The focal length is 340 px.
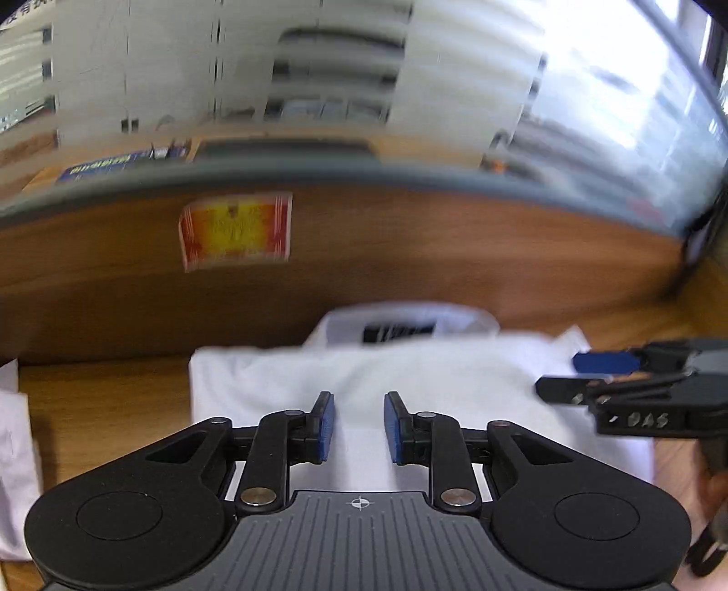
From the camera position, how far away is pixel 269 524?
0.163ft

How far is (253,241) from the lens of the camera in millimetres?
186

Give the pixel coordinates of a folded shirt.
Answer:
(410, 378)

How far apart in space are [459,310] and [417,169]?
118 mm

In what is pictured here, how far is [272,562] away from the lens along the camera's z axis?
41 mm

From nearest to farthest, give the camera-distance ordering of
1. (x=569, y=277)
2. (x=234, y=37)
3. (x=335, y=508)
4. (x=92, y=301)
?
(x=335, y=508), (x=234, y=37), (x=92, y=301), (x=569, y=277)

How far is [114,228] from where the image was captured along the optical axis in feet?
0.497

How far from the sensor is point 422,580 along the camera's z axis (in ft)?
0.123

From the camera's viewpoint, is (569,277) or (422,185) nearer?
(422,185)

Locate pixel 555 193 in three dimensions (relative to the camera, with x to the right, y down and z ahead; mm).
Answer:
(154, -92, 224)

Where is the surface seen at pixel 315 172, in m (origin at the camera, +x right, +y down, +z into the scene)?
(-0.023, -0.074, 0.169)

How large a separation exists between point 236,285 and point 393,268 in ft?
0.342

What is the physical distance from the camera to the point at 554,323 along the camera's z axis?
31.9 centimetres

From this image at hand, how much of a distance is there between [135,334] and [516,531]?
0.804 ft

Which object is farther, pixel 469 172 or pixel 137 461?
pixel 469 172

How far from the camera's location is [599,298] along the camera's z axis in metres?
0.340

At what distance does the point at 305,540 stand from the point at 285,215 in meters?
0.166

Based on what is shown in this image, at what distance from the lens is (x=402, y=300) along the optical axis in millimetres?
253

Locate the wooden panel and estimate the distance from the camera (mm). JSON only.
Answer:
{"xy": [410, 255], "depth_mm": 226}
